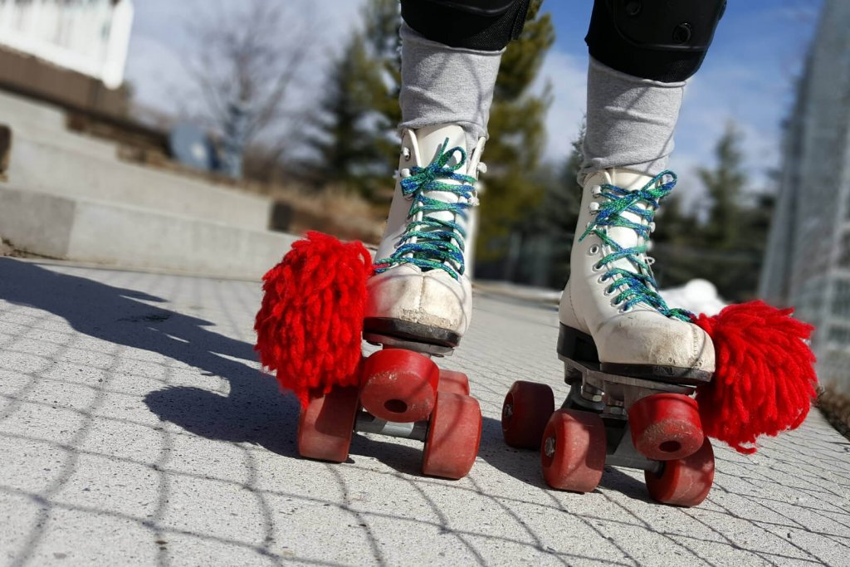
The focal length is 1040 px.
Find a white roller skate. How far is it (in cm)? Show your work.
Pixel: (618, 359)
Edge pixels: (616, 170), (622, 466)
Size in pixels = √((622 − 616)² + (466 − 170)²) = 296 px
Physical size ≈ 26.9 cm
Distance = focal length × physical size / size in pixels = 1040 × 26.9 / 296 = 94.5 cm
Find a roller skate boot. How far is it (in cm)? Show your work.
Pixel: (414, 316)
Edge pixels: (393, 433), (447, 125)
Size in pixels = √((447 − 393)² + (433 − 125)²) = 313 px
Physical size ≈ 26.7 cm
Distance = focal length × physical size / size in pixels = 1040 × 26.7 / 313 = 88.7 cm
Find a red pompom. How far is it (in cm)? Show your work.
Pixel: (314, 315)
Edge pixels: (302, 403), (327, 236)
Size in pixels = √((327 − 302)² + (403 − 236)²) = 169 px
Physical size ≈ 13.9 cm
Distance = focal length × physical size / size in pixels = 1040 × 13.9 / 169 = 85.5 cm
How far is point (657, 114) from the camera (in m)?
0.998
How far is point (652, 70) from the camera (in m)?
0.981
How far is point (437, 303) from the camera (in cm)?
87.7
